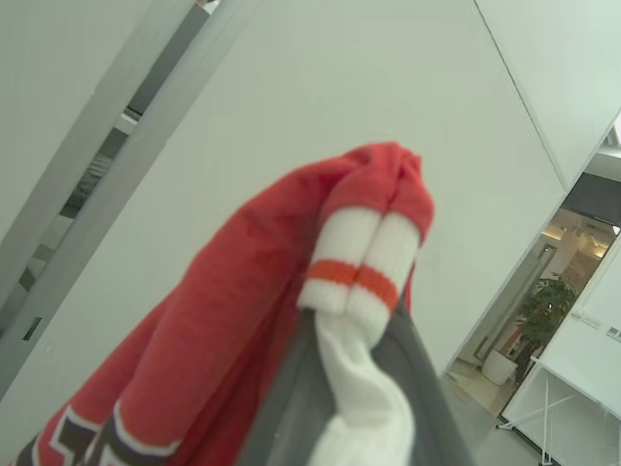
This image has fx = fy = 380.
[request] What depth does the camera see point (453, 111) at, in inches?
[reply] 28.0 inches
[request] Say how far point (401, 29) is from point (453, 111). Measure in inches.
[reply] 8.1 inches
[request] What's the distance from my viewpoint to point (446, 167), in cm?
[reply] 76.0 centimeters
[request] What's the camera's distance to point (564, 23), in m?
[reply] 0.780 meters
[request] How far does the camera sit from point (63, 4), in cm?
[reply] 38.4 centimeters
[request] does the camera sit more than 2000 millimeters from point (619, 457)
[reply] yep
